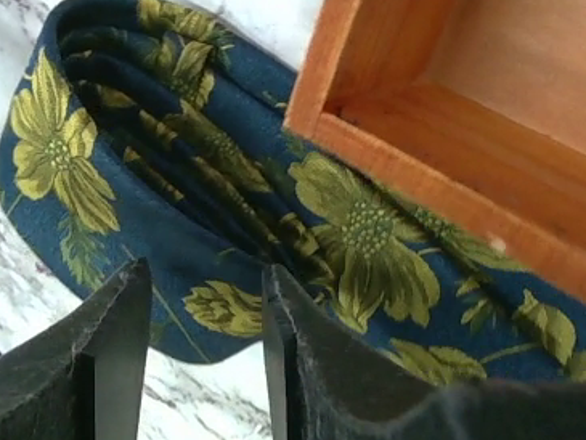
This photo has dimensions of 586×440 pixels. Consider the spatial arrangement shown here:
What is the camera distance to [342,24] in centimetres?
10.3

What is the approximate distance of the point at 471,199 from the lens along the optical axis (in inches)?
3.98

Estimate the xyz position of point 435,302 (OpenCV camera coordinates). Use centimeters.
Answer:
(3.3, 1.9, 15.1)

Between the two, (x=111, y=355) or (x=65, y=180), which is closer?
(x=111, y=355)

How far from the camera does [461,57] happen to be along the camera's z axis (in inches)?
5.51

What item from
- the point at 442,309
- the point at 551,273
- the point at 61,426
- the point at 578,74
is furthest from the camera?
the point at 442,309

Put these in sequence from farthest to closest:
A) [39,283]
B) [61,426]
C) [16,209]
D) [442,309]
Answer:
1. [39,283]
2. [16,209]
3. [442,309]
4. [61,426]

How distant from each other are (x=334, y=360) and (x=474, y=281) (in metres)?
0.068

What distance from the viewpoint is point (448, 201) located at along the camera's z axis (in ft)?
0.338

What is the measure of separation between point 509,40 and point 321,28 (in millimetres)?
49

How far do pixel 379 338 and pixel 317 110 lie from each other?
7.2 cm

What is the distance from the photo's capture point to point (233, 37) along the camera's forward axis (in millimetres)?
168

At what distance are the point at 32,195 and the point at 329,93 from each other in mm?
97

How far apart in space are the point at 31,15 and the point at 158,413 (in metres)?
0.161

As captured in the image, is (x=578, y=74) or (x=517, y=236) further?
(x=578, y=74)

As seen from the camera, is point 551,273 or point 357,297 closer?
point 551,273

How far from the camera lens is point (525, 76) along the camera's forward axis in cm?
13.4

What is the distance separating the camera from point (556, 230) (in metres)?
0.099

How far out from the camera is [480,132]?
0.125 m

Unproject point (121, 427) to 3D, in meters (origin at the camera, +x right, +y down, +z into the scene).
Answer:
(-0.032, 0.039, 0.115)

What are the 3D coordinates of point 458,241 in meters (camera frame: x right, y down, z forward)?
(0.038, 0.005, 0.149)

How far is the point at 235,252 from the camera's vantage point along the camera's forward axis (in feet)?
0.500
